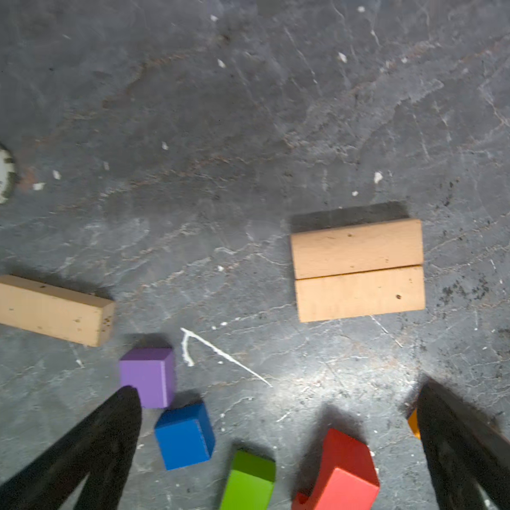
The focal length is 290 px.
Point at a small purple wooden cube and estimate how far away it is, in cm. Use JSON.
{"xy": [145, 365], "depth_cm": 17.8}
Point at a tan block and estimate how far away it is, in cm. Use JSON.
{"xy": [72, 315], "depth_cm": 17.8}
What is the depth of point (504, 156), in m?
0.172
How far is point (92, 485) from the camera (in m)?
0.076
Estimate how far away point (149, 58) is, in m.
0.174
